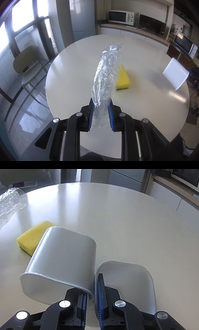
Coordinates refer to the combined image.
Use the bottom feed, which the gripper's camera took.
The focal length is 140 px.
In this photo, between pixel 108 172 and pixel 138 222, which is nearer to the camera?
pixel 138 222

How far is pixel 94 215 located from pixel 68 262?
0.299 metres

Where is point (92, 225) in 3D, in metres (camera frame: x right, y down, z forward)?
(-0.017, -0.062, 0.355)

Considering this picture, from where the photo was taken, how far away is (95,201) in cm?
46.2

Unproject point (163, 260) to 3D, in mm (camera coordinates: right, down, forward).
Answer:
(149, 26, 298)

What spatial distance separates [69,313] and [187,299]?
25.8 centimetres

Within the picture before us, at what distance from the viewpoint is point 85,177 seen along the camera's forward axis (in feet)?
5.443

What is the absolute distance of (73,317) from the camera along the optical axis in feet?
0.237

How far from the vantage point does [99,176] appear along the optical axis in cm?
155.6

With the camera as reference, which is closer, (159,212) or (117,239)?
(117,239)

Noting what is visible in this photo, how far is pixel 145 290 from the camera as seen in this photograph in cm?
14.6

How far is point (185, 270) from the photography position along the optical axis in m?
0.284

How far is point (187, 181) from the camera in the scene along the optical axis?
0.894m

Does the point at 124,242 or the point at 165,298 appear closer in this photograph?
the point at 165,298

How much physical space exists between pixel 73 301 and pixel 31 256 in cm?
20.6

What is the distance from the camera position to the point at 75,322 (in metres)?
0.068

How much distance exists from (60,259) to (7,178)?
1.497 metres
